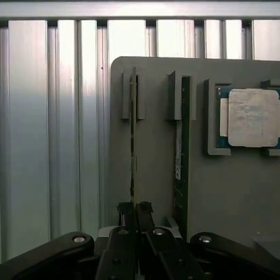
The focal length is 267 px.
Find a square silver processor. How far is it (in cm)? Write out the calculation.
Pixel: (253, 117)
Opposite edges: (255, 89), (255, 147)
Apparent span = 147 − 89 = 58 px
Real span ≈ 4.3 cm
Depth = focal length × real span / apparent span = 267 × 4.3 / 58 = 19.8 cm
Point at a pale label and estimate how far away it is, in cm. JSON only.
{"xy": [178, 147], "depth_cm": 19.6}
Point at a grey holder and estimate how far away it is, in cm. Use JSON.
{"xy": [241, 192], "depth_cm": 20.9}
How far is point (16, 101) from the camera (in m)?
0.213
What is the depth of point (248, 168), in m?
0.209
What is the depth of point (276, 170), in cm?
21.0
